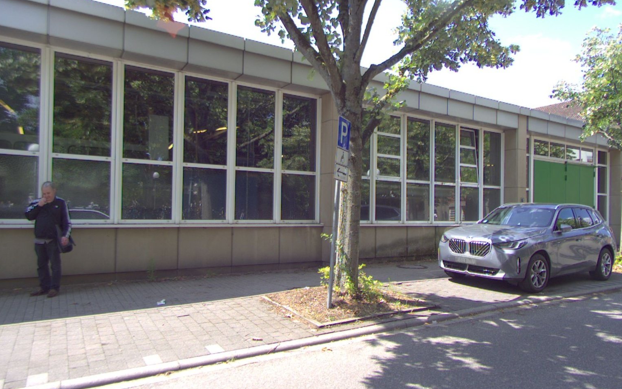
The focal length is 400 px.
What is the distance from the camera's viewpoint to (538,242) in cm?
794

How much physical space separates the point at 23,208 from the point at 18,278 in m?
1.16

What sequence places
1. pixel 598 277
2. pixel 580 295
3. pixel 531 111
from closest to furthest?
pixel 580 295, pixel 598 277, pixel 531 111

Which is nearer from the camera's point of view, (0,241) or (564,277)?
(0,241)

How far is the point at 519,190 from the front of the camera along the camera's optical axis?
46.2 ft

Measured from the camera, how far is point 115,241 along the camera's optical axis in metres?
7.43

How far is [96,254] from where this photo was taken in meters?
7.23

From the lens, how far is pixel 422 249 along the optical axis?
11958 millimetres

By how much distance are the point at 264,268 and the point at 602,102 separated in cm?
943

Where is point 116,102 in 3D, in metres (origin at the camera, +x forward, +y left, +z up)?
(7.61, 3.75, 1.71)

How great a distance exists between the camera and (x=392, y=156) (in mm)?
11539

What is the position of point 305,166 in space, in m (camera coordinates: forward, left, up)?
(10.05, 0.15, 0.67)

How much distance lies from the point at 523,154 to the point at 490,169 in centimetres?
168

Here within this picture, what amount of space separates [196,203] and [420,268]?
18.4 feet

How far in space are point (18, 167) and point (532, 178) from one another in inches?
629

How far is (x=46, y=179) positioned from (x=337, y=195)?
5.17 metres

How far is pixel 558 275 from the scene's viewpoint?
9.35m

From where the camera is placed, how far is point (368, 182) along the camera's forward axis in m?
11.1

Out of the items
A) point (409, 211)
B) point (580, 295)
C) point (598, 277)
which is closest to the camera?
point (580, 295)

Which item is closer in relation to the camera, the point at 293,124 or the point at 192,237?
the point at 192,237

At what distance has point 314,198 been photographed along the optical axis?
1007cm

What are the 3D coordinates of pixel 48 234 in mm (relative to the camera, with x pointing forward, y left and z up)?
(6072, 4110, -596)

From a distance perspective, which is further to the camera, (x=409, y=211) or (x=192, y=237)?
(x=409, y=211)
